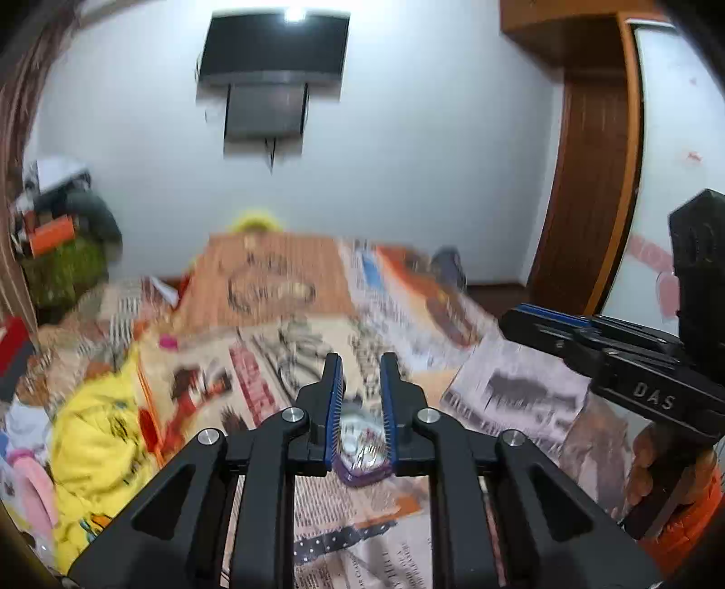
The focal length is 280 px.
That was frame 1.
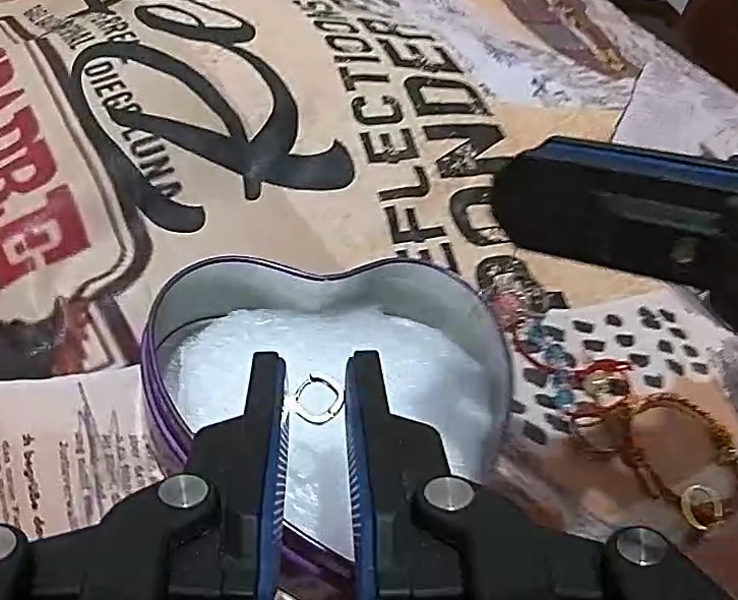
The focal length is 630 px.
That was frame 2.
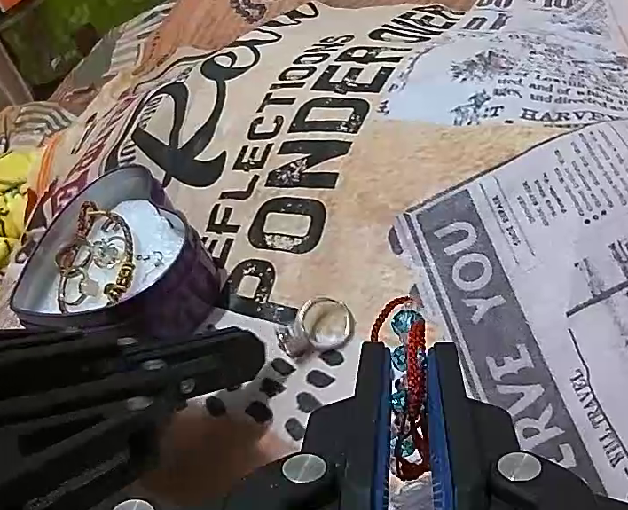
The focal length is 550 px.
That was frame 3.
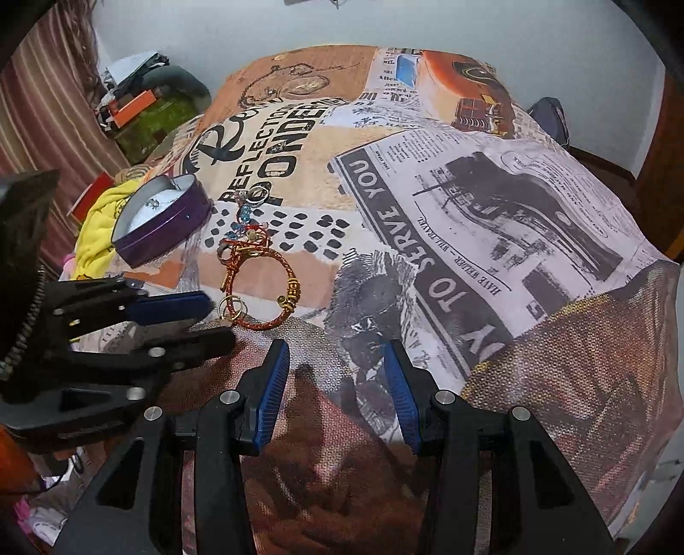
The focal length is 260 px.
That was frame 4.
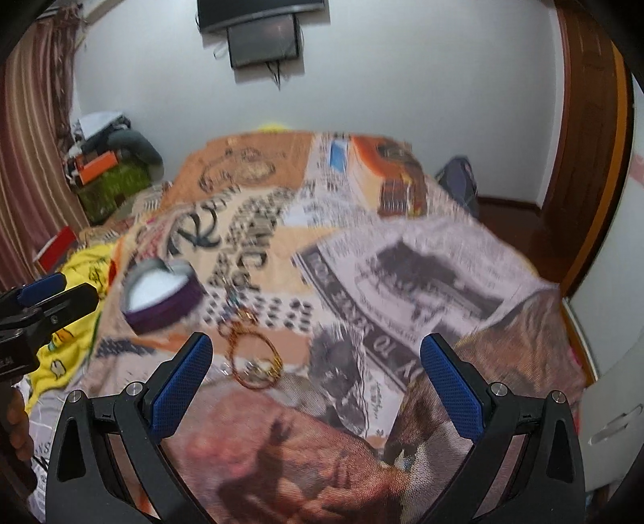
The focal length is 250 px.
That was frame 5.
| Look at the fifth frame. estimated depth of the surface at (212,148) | 72.5 cm |
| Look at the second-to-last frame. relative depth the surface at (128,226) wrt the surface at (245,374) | 11.3 cm |
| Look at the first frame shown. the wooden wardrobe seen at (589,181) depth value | 138.3 cm |
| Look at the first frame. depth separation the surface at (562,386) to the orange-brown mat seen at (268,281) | 31.9 cm |
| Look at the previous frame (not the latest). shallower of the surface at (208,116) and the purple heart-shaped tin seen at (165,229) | the purple heart-shaped tin seen at (165,229) |
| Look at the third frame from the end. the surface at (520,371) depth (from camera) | 18.1 cm |
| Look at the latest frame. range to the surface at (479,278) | 23.2 cm |
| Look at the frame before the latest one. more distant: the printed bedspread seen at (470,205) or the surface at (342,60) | the surface at (342,60) |
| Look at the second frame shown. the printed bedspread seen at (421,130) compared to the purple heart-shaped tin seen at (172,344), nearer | the purple heart-shaped tin |
